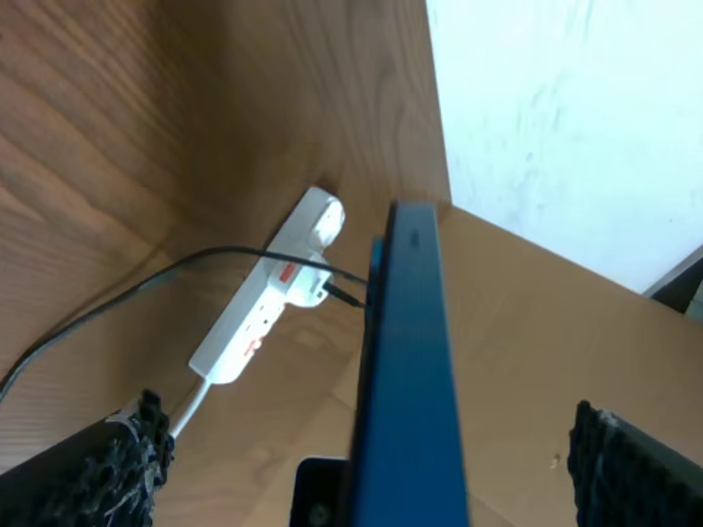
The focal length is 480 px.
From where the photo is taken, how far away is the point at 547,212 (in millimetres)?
702

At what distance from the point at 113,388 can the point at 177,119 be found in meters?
0.214

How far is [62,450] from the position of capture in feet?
0.246

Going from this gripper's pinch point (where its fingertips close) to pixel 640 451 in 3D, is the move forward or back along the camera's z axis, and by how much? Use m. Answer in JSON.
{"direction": "back", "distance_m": 0.021}

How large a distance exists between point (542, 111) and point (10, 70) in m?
0.475

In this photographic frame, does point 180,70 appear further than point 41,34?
Yes

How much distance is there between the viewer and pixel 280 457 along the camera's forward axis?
80.0 cm

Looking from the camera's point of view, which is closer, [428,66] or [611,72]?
[611,72]

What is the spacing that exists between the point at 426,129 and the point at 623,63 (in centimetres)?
27.2

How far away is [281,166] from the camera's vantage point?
410mm

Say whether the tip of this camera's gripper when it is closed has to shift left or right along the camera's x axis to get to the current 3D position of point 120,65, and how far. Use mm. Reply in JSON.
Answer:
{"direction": "left", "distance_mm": 124}

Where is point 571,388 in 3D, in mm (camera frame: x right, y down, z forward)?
(344, 195, 721)

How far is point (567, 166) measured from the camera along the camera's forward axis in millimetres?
570

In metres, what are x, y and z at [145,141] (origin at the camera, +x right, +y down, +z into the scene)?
(-0.122, -0.073, 0.288)

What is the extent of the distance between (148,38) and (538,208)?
0.598m

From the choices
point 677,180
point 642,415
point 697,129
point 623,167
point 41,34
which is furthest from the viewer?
point 642,415

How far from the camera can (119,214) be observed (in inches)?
11.79

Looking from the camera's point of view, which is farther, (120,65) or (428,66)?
(428,66)

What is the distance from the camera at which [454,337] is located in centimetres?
80.1

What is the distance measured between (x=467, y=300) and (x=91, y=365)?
1.999 feet

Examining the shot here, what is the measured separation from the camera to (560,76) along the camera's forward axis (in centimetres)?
45.2

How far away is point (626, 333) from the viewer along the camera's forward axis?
0.725 m

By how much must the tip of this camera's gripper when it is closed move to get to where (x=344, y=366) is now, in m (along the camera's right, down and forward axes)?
(-0.014, 0.149, 0.750)

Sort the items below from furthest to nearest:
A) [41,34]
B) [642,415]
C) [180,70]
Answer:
[642,415]
[180,70]
[41,34]

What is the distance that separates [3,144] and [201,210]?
0.461 ft

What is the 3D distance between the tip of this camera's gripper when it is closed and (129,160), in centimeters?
25.2

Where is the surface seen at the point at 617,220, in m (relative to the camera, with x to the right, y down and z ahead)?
(0.351, -0.057, 0.608)
